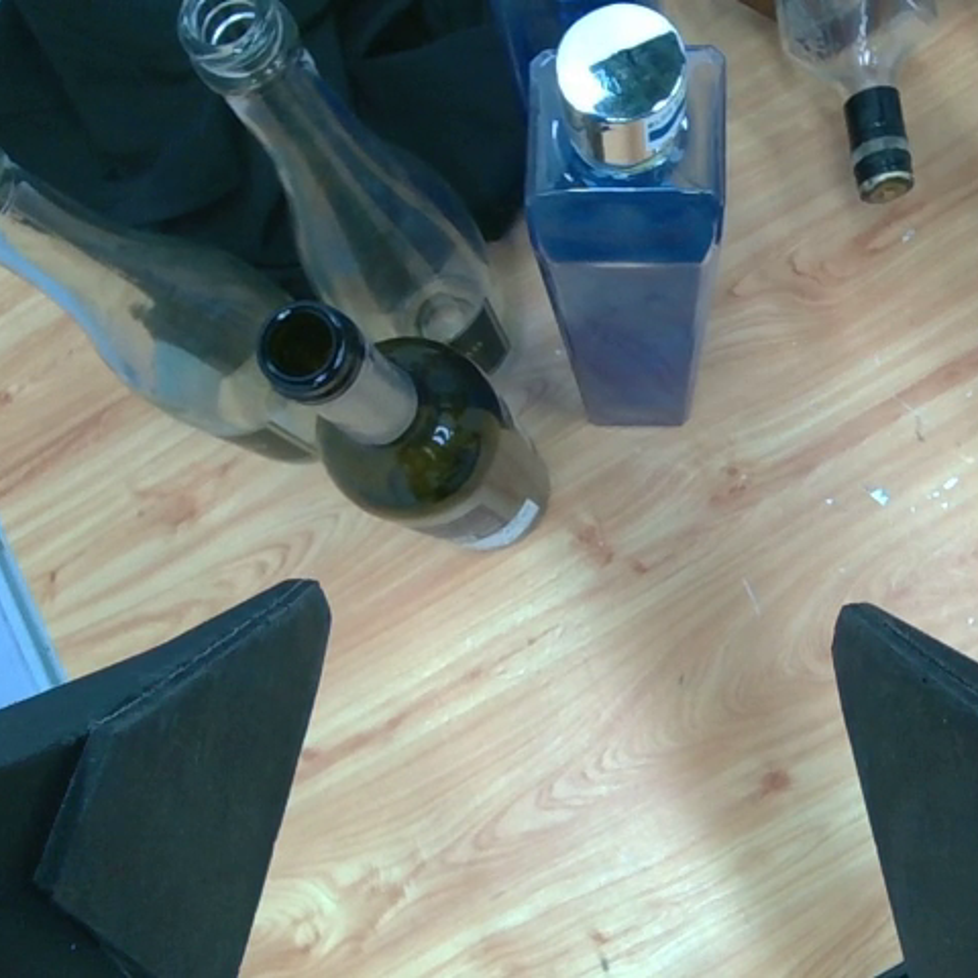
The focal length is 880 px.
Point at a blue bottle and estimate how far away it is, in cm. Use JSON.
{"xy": [626, 123], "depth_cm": 22.7}
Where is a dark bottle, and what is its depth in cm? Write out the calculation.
Position in the image: (428, 457)
Opposite edges: (370, 511), (432, 341)
Span in pixels = sqrt((432 - 370)^2 + (511 - 341)^2) = 181 px
True span: about 7.0 cm
Depth = focal length * true span / span in pixels = 880 * 7.0 / 181 = 34.0 cm
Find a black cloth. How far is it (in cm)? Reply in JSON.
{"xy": [80, 90], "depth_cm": 46.9}
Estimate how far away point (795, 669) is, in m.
0.50
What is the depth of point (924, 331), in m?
0.52
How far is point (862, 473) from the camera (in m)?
0.51
